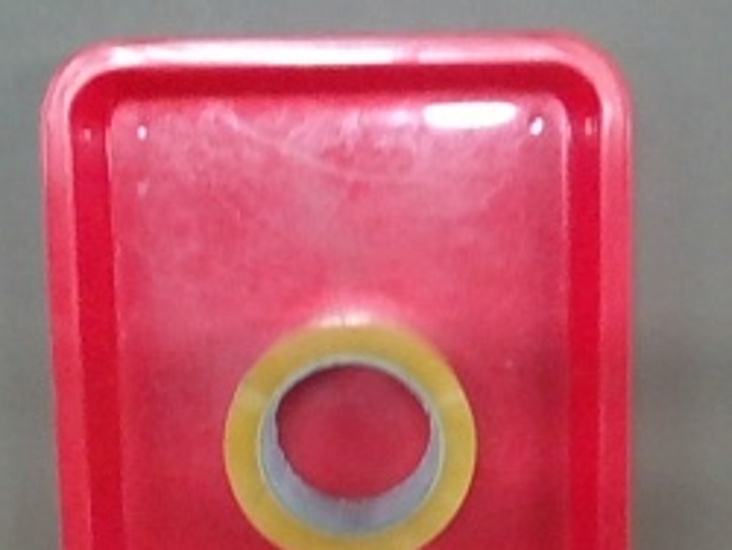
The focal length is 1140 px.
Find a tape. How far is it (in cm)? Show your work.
Pixel: (349, 533)
Opposite edges: (223, 444), (475, 444)
Size in pixels = 475 - 223 = 252 px
Real size ≈ 11.2 cm
Distance from the camera = focal length × real size / size in pixels = 1140 × 11.2 / 252 = 50.7 cm
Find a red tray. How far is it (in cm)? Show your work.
Pixel: (382, 223)
Opposite edges: (58, 396), (629, 385)
Size in pixels = √((629 - 58)² + (396 - 385)²) = 571 px
Real size ≈ 26.3 cm
Distance from the camera = focal length × real size / size in pixels = 1140 × 26.3 / 571 = 52.5 cm
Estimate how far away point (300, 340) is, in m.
0.498
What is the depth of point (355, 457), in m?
0.553
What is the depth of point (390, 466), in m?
0.554
